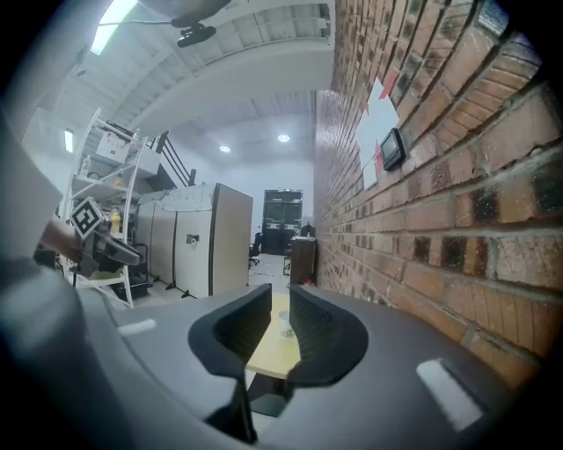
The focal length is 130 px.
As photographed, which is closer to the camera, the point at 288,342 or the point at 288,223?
the point at 288,342

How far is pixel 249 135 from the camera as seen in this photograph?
5508 millimetres

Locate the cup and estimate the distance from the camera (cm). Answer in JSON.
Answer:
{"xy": [285, 327], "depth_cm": 44.4}

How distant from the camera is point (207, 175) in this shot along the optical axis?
18.114 ft

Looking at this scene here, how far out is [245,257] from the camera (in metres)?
2.43

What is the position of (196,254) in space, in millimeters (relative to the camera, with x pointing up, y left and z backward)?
(-527, 1266, -1757)

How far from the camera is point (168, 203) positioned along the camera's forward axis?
2.05m

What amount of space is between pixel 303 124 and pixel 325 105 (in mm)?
4474

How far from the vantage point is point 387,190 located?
316mm

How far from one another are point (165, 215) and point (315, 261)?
2990 millimetres

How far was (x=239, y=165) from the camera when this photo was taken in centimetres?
646.3

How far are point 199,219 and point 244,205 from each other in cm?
82.1

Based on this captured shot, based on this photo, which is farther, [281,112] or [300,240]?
[281,112]

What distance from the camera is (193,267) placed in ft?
5.75

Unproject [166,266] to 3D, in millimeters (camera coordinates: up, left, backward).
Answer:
(-882, 2125, -1931)

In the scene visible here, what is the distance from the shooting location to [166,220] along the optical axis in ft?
6.65

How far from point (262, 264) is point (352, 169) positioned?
4.34 metres

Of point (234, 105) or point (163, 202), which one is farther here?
point (234, 105)
